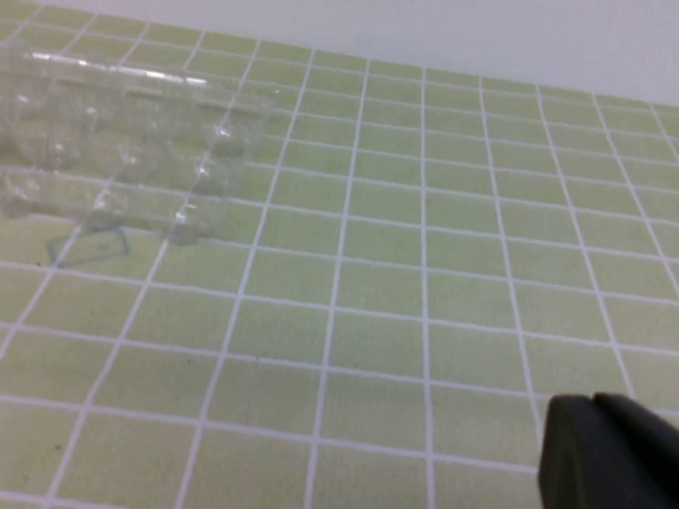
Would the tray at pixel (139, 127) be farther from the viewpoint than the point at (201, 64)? no
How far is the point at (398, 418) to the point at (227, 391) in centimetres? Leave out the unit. 7.7
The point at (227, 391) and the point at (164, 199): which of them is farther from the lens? point at (164, 199)
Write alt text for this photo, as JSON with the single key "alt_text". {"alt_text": "A clear plastic tray with rounded cups on a pale green surface with white grid lines, with part of a black gripper at the lower right."}
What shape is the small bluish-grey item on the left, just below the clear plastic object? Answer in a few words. Roughly rectangular
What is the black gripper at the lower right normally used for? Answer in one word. Grasping
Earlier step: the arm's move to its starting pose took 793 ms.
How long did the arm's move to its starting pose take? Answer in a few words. 793 ms
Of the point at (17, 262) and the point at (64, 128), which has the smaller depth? point at (17, 262)
